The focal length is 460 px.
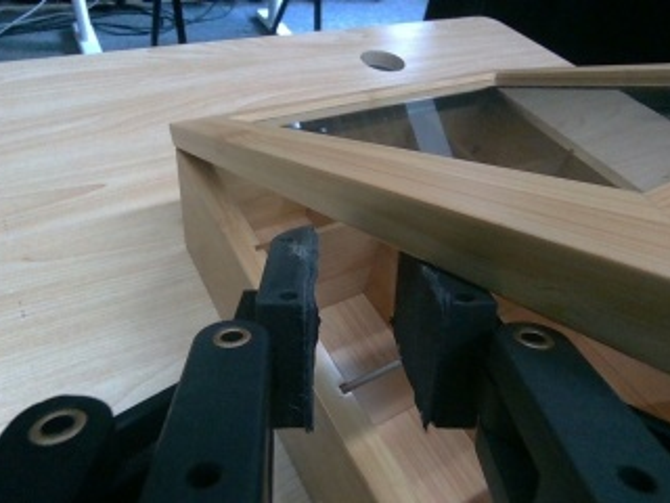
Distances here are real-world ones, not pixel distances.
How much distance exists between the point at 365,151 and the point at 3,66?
0.42 metres

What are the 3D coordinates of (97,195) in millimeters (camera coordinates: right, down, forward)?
(-159, -37, 297)

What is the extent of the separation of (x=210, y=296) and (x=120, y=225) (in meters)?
0.08

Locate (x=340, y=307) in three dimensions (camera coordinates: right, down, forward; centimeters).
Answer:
(0.3, 3.2, 26.0)

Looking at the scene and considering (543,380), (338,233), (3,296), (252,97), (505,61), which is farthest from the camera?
(505,61)

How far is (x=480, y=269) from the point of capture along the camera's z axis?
0.08 metres

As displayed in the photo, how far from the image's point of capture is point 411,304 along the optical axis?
92 mm

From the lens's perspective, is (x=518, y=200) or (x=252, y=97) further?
(x=252, y=97)

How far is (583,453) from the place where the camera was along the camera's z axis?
0.172ft

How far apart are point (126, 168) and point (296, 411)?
29.2 cm

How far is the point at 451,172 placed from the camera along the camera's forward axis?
0.321 feet

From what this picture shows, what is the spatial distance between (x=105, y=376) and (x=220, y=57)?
0.35m

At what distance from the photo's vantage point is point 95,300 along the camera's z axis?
0.24m

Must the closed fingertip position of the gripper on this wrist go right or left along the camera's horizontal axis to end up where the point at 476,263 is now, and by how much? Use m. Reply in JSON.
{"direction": "right", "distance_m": 0.021}

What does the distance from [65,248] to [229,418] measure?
0.26 meters

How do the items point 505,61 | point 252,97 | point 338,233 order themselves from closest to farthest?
point 338,233 → point 252,97 → point 505,61

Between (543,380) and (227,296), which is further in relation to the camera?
(227,296)

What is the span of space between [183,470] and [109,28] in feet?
6.78

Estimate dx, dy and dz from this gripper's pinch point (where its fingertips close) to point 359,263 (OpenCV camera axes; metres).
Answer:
(0.008, -0.002, 0.128)

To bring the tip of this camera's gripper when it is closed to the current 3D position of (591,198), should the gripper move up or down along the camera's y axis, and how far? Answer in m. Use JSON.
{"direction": "up", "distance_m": 0.017}

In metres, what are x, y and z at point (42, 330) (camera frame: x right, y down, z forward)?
(-0.151, 0.040, 0.226)

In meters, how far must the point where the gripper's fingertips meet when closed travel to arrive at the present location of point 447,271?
0.03

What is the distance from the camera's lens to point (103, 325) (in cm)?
23.4

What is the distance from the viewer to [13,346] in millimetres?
218

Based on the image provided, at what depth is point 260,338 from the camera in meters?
0.07

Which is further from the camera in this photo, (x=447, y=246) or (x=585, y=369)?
(x=447, y=246)

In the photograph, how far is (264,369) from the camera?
6.4 centimetres
